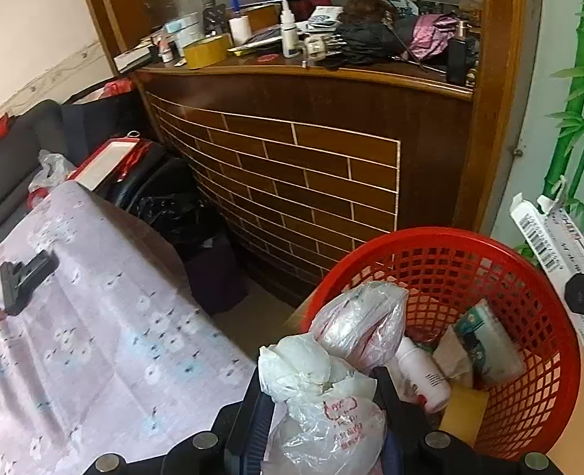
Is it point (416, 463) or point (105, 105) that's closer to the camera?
Point (416, 463)

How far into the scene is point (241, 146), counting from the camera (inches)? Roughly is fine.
29 in

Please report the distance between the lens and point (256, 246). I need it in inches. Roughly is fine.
42 in

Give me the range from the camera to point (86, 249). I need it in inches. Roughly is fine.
16 in

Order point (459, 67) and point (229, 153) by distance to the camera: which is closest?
Point (459, 67)

